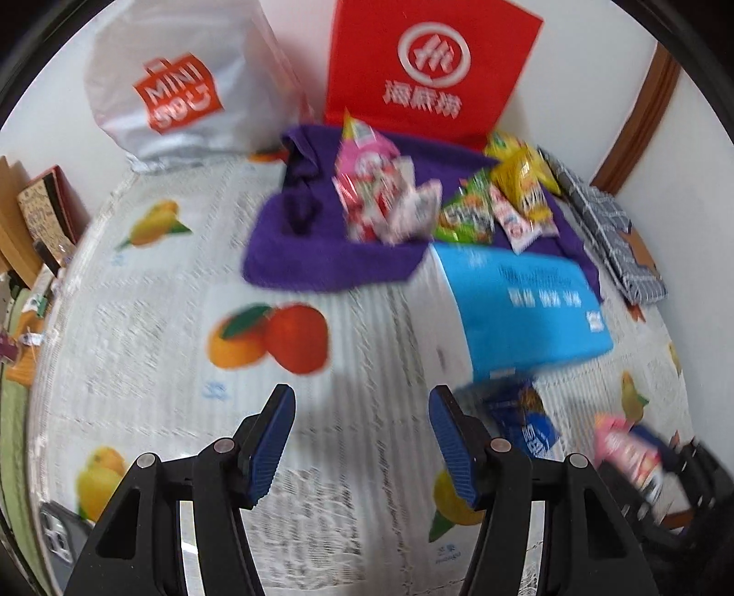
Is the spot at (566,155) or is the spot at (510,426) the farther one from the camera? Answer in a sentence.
When the spot at (566,155) and the spot at (510,426) are compared by camera distance, the farther is the spot at (566,155).
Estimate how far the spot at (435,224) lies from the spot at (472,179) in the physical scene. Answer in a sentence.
Measured point to point, the spot at (472,179) and the spot at (435,224) are 5.9 cm apart.
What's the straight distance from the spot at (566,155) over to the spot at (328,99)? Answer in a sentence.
The real-world distance between the spot at (566,155) and the spot at (328,99) is approximately 54.4 cm.
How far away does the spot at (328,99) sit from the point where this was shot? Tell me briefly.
The depth of the spot at (328,99) is 25.6 cm.
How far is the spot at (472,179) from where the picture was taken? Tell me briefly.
The depth of the spot at (472,179) is 22.1 cm.
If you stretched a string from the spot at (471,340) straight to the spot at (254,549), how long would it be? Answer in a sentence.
From the spot at (471,340) to the spot at (254,549) it is 16.4 cm.
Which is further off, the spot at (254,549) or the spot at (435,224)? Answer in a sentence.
Checking the spot at (254,549) against the spot at (435,224), the farther from the camera turns out to be the spot at (435,224).
